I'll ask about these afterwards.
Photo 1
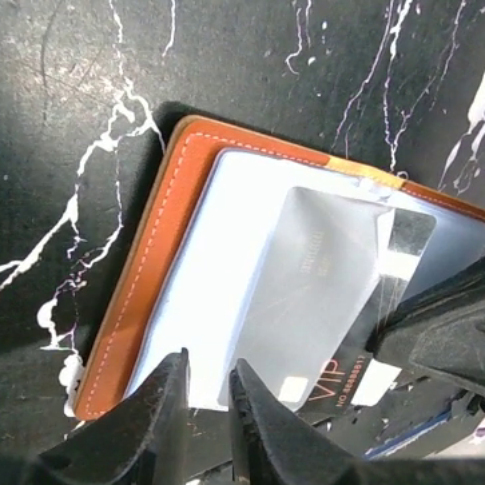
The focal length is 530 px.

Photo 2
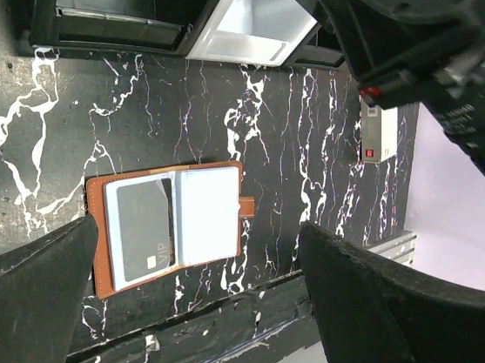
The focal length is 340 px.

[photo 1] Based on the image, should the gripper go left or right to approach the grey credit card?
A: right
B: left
A
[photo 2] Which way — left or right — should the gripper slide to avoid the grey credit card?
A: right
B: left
A
